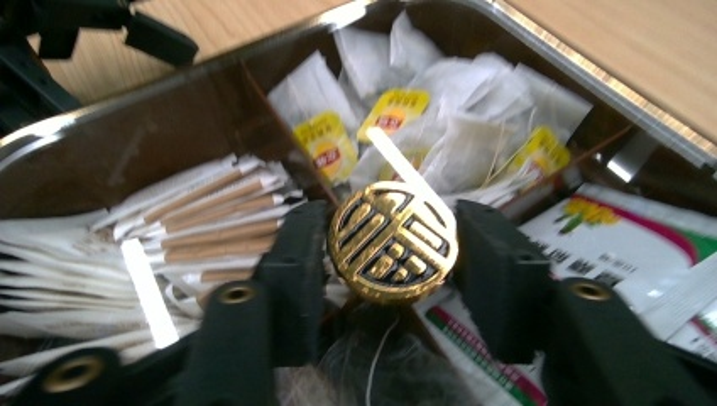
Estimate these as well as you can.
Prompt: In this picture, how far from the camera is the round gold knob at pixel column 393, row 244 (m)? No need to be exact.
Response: 0.09

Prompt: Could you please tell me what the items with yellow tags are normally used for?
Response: They look like tea bags, which are normally steeped in hot water to make tea.

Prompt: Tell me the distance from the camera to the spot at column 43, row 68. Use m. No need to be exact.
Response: 0.17

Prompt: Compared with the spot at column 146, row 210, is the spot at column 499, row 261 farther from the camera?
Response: No.

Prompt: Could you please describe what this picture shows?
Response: A black gripper is positioned around a round gold knob with a raised design, above a divided box holding tea bags with yellow tags, thin paper-wrapped packets and other sachets, on a wooden surface.

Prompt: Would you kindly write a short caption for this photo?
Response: A robotic gripper reaches for the gold knob of a compartmented box.

